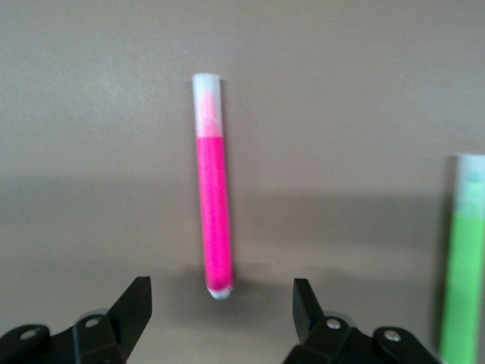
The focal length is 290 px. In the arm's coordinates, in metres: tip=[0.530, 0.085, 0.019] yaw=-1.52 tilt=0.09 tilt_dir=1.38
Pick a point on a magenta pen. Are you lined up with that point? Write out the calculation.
Magenta pen: at (211, 189)
Where the gripper would land: (228, 278)
Gap right in the image ≈ -0.009 m
Gap up in the image ≈ 0.055 m
Image right, in the arm's axes = (cos(yaw), sin(yaw)) = (cos(-1.52), sin(-1.52)) = (0.051, -0.999)
Image up, in the arm's axes = (-sin(yaw), cos(yaw)) = (0.999, 0.051)
Move = gap right · image right + gap up · image up = -0.009 · (0.051, -0.999) + 0.055 · (0.999, 0.051) = (0.054, 0.012) m
New position = tip + move = (0.530, 0.085) + (0.054, 0.012) = (0.584, 0.097) m
Length of the move = √(0.054² + 0.012²) = 0.055 m
Lined up (within 0.02 m)? 0.055 ≥ 0.02, so no
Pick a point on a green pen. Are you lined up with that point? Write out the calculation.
Green pen: at (462, 265)
Where the gripper would land: (228, 278)
Gap right in the image ≈ 0.138 m
Gap up in the image ≈ 0.009 m
Image right, in the arm's axes = (cos(yaw), sin(yaw)) = (cos(-1.52), sin(-1.52)) = (0.051, -0.999)
Image up, in the arm's axes = (-sin(yaw), cos(yaw)) = (0.999, 0.051)
Move = gap right · image right + gap up · image up = 0.138 · (0.051, -0.999) + 0.009 · (0.999, 0.051) = (0.016, -0.137) m
New position = tip + move = (0.530, 0.085) + (0.016, -0.137) = (0.546, -0.052) m
Length of the move = √(0.016² + (-0.137)²) = 0.138 m
Lined up (within 0.02 m)? 0.138 ≥ 0.02, so no
